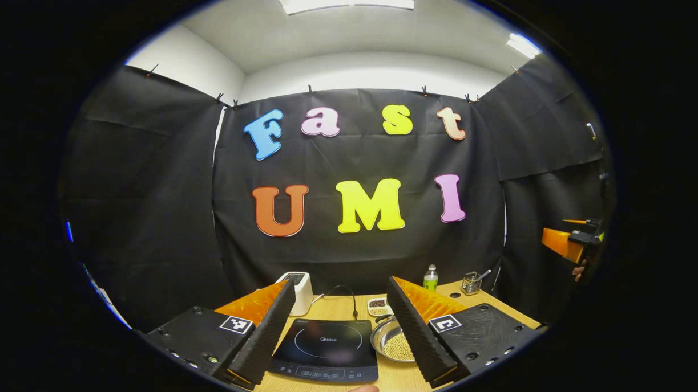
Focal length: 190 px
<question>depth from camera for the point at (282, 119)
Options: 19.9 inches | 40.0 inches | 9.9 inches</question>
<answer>40.0 inches</answer>
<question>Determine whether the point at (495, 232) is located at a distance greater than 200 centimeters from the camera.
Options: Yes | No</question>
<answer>No</answer>
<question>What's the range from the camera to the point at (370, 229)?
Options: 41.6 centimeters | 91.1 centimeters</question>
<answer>91.1 centimeters</answer>
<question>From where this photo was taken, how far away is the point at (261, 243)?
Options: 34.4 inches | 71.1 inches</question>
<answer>34.4 inches</answer>
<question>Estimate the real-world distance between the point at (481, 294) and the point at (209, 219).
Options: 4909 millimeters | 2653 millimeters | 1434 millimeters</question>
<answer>1434 millimeters</answer>
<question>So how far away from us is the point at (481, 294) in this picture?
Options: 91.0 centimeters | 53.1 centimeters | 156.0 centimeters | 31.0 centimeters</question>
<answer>53.1 centimeters</answer>
